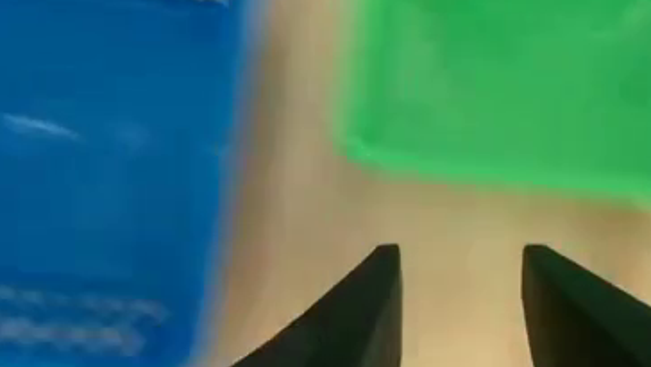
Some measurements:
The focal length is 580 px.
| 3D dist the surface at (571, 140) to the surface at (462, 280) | 2.4in |
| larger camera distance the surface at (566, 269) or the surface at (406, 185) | The surface at (406, 185) |
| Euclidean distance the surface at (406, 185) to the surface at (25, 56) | 4.8in |
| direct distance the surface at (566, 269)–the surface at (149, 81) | 5.6in |
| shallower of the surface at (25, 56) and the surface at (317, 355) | The surface at (317, 355) |
